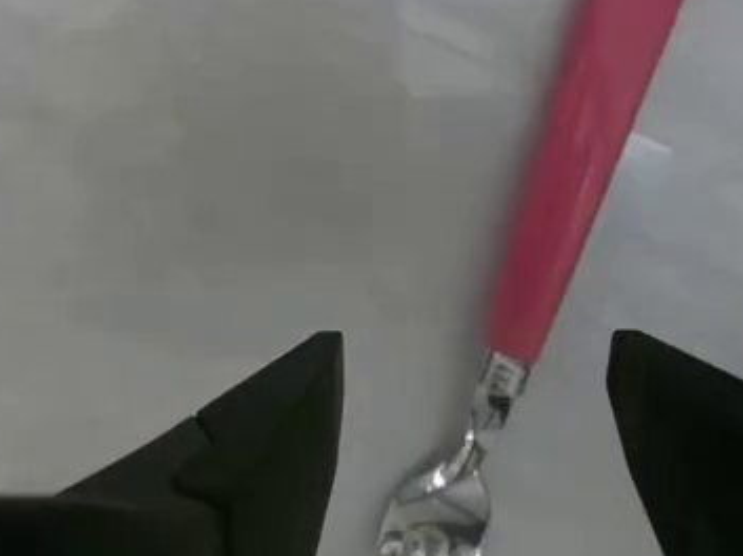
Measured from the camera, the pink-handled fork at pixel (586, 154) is 13.4 centimeters away.
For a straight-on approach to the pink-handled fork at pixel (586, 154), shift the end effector 2.4 centimeters to the right and 2.4 centimeters up.
